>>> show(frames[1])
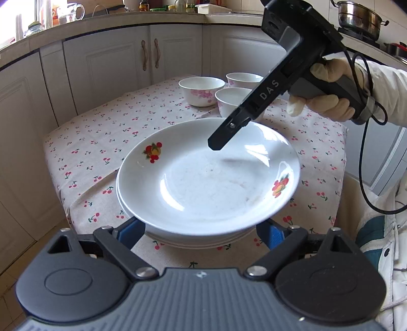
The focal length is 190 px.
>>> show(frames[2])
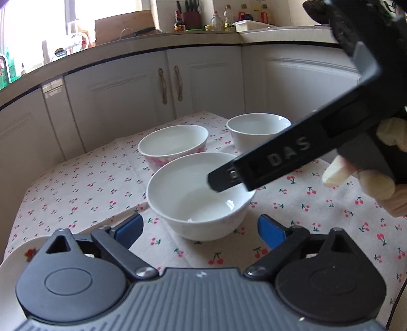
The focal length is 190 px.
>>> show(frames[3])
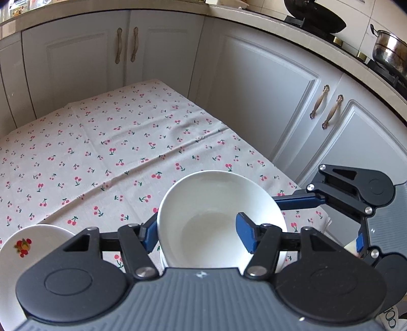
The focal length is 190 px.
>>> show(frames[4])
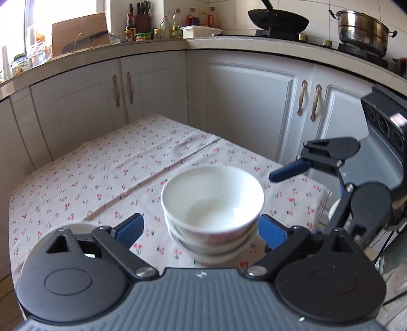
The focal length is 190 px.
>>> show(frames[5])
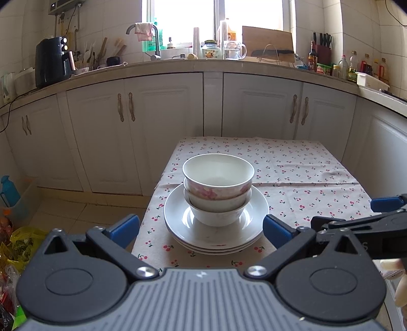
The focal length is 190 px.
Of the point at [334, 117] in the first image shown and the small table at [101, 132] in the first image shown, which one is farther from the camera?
the small table at [101, 132] in the first image shown
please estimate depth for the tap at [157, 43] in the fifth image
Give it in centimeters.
approximately 98 cm
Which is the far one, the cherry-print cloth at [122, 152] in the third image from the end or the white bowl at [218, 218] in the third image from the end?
the cherry-print cloth
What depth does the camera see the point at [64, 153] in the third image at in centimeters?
approximately 29 cm
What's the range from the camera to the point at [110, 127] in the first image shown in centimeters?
approximately 37 cm
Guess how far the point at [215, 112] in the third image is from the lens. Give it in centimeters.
approximately 93 cm
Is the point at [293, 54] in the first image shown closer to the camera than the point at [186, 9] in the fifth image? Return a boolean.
true
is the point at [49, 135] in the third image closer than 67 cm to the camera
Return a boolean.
true
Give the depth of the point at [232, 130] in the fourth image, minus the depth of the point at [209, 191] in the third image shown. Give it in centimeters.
76 cm
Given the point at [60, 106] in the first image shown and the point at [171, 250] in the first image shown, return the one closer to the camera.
the point at [171, 250] in the first image shown
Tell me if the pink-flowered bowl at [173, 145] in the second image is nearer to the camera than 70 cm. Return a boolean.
true
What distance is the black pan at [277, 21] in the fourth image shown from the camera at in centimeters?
approximately 60 cm
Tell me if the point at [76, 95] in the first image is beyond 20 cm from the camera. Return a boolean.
true
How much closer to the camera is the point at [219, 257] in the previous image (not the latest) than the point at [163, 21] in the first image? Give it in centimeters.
43 cm
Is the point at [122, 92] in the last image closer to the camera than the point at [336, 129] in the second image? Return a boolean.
false
